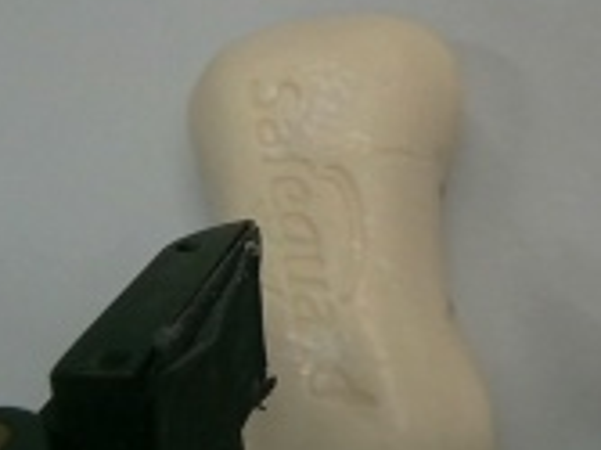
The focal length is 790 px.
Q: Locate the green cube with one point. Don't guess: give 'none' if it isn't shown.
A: none
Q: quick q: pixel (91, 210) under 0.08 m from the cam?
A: No.
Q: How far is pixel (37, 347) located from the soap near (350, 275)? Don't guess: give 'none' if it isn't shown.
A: About 0.079 m.
